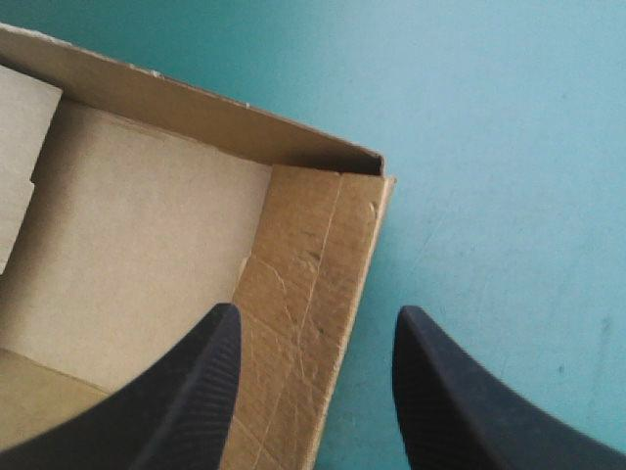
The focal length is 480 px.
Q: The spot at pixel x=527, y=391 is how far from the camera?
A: 29.3 centimetres
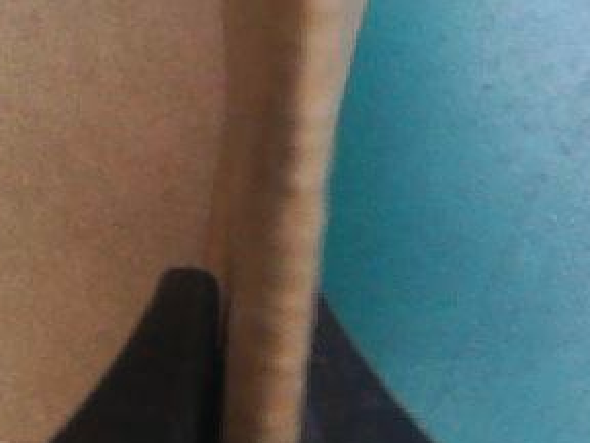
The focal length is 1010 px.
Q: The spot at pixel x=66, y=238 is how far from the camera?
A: 19.0 centimetres
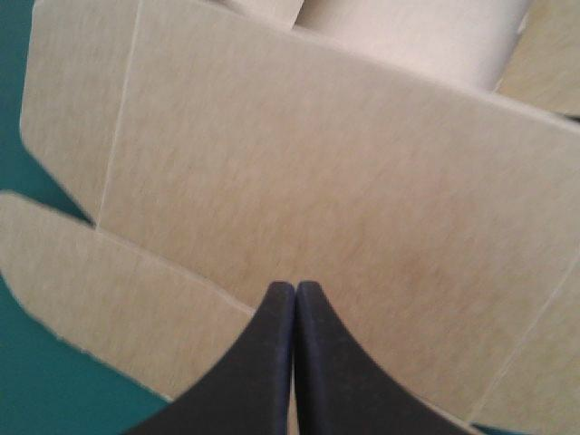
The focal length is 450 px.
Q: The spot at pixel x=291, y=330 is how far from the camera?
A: 9.7 centimetres
